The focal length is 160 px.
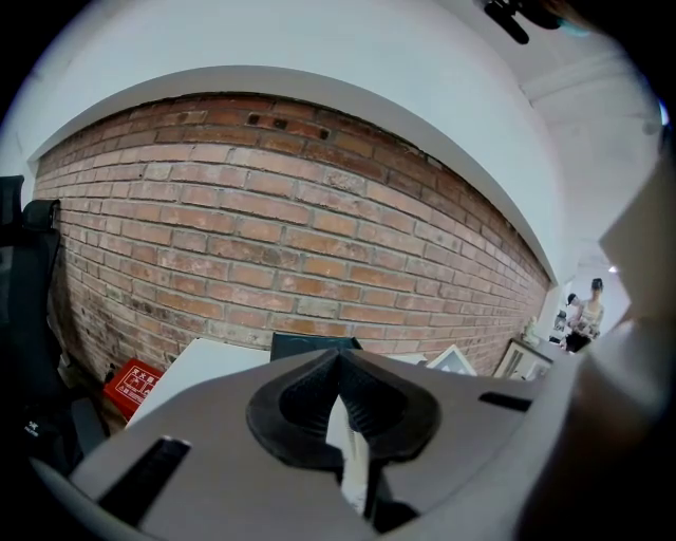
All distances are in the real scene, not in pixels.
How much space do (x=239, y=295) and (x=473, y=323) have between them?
99.1 centimetres

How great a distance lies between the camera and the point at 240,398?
0.152 ft

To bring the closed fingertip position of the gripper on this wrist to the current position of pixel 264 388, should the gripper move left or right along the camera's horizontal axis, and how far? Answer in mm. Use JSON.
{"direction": "left", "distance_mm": 40}

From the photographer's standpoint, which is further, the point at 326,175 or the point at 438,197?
the point at 438,197

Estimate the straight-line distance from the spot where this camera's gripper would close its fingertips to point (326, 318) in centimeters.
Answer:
35.0

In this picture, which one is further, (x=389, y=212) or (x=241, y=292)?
(x=389, y=212)

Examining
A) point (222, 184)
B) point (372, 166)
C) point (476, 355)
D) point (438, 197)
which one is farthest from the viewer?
point (476, 355)

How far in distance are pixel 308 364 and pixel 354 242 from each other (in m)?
0.369

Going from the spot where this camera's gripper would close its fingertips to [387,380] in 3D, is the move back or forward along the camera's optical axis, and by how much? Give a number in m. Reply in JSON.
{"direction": "back", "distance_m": 0.045}

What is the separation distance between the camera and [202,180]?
303mm

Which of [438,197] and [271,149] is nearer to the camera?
[271,149]

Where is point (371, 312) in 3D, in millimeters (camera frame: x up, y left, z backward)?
(-128, -101, -474)

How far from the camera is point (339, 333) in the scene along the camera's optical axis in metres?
0.463

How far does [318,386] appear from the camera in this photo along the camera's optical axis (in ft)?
0.261

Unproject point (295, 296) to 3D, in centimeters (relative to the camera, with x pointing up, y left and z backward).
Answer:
(-7.0, 11.5, -41.5)

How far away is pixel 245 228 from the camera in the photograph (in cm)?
35.4

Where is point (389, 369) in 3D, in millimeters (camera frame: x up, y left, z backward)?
(-53, -27, -75)

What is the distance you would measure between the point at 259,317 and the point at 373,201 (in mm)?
447

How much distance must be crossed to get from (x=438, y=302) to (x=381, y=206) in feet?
1.354

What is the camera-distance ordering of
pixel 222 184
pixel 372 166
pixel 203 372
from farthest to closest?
pixel 372 166, pixel 222 184, pixel 203 372

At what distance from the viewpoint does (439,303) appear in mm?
540

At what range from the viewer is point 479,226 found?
20.81 inches

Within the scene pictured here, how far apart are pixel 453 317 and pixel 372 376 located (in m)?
0.708

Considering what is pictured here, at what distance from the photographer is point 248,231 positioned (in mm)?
357

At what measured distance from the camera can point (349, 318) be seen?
1.510 ft

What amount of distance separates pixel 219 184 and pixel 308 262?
0.310m

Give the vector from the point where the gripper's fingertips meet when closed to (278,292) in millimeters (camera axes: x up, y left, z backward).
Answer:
(-4, 165, -292)
